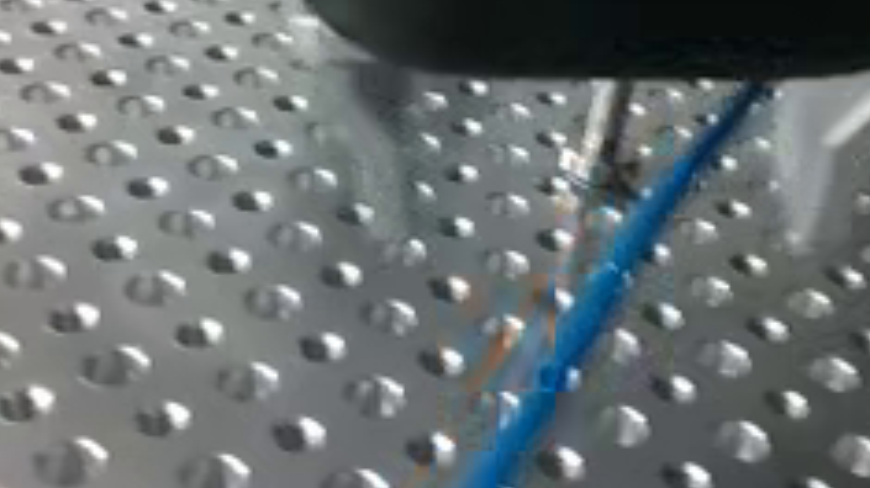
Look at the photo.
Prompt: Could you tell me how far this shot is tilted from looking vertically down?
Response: 54 degrees

